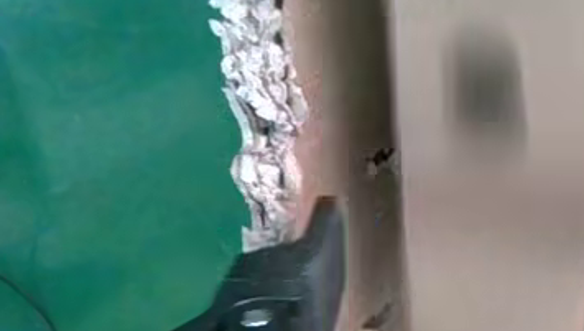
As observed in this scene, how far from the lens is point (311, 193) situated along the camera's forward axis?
17.3 cm

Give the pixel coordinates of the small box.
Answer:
(504, 121)

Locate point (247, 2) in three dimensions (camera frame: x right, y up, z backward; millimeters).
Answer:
(-8, 34, -156)

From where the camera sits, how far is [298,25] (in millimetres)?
164

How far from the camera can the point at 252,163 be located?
0.542 ft

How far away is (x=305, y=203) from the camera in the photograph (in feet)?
0.563

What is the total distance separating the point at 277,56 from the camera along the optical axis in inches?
6.34

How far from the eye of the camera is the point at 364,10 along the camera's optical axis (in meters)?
0.190

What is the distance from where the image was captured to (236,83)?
0.535 feet

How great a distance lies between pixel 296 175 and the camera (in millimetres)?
168
